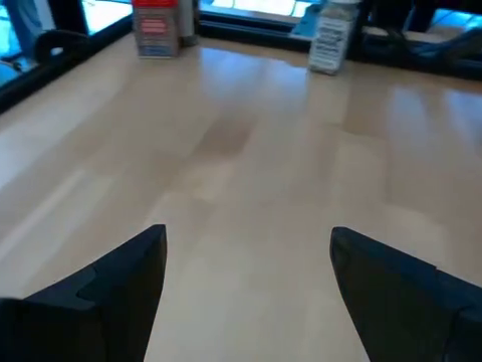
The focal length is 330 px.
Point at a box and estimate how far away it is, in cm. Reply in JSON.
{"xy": [151, 34], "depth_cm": 47.9}
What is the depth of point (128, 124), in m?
0.374
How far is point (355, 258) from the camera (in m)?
0.089
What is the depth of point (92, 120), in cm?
38.0
